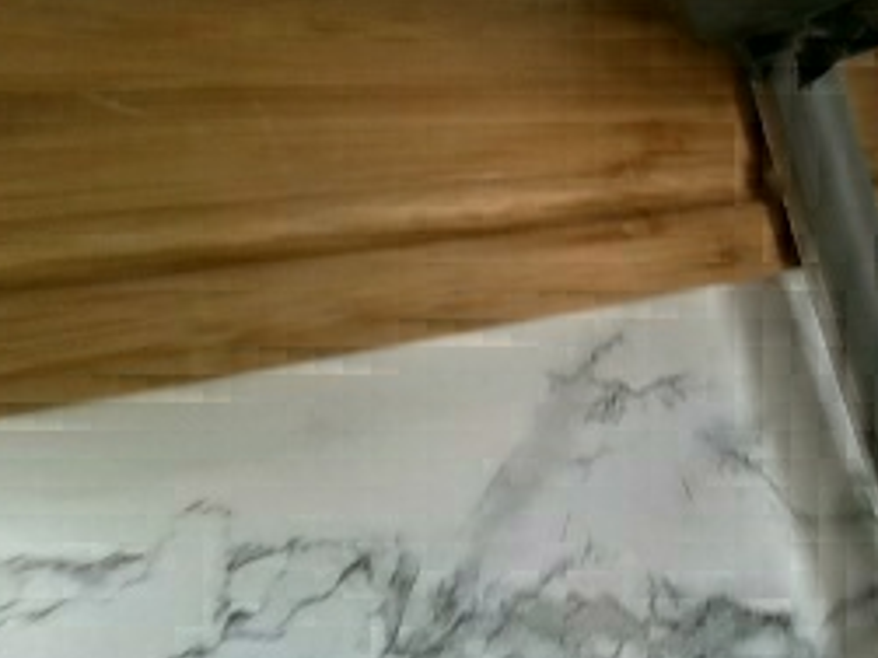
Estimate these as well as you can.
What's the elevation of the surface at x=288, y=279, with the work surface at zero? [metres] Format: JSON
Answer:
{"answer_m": 0.016}
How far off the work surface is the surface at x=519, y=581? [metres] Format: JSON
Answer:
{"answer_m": 0.000}
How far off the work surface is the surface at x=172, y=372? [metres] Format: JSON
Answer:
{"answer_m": 0.016}
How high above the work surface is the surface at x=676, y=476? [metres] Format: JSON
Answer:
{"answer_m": 0.000}
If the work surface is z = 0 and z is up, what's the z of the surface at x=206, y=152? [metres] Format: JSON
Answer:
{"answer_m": 0.016}
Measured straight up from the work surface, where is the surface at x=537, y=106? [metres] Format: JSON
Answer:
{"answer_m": 0.018}
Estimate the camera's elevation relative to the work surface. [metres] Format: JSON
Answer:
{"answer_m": 0.165}
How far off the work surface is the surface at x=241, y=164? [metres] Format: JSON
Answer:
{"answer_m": 0.016}
